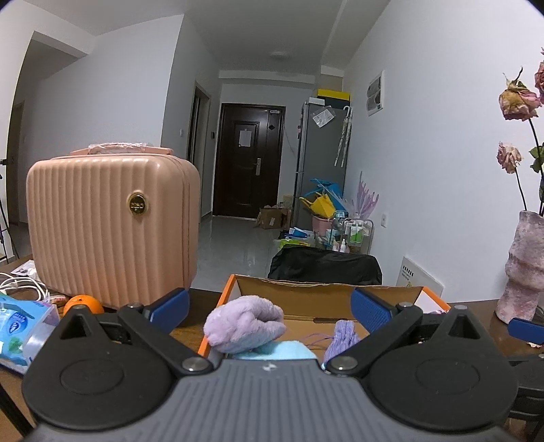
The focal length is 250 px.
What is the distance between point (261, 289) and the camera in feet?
1.25

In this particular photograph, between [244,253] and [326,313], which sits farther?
[244,253]

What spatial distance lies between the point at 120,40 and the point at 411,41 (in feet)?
9.85

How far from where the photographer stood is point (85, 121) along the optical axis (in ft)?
7.21

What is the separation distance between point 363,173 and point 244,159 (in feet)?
9.11

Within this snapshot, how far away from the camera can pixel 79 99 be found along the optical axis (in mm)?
2127

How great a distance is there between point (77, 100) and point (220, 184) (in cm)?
296.3

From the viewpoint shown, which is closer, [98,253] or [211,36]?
[98,253]

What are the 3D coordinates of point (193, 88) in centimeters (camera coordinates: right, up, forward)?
(-102.0, 183.4, 289.4)

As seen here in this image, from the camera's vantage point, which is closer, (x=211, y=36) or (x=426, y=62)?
(x=426, y=62)

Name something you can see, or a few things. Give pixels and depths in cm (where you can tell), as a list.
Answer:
- pink ribbed suitcase (112, 227): 28.9 cm
- blue tissue pack (20, 326)
- orange-edged cardboard box (326, 294): 38.1 cm
- purple knit pouch (341, 334): 29.6 cm
- light blue cloth (279, 350): 21.7 cm
- fluffy lilac roll (243, 322): 20.5 cm

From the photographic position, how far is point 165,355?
6.2 cm

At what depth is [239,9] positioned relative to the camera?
1.96m

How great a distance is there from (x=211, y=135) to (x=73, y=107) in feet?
7.79

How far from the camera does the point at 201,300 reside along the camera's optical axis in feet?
1.37

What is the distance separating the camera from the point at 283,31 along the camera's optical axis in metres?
2.41

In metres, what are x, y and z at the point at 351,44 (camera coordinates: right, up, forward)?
(0.935, 2.129, 2.286)

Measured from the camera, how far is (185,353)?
6.5cm
